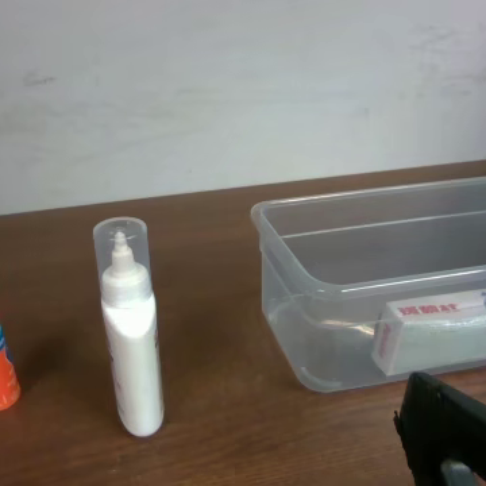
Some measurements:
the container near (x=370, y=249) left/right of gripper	right
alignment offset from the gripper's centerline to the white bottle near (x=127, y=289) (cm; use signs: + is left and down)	(3.5, 5.5)
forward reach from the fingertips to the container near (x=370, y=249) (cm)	28.8
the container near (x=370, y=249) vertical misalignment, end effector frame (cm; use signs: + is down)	10.8
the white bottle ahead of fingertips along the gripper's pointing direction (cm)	13.3
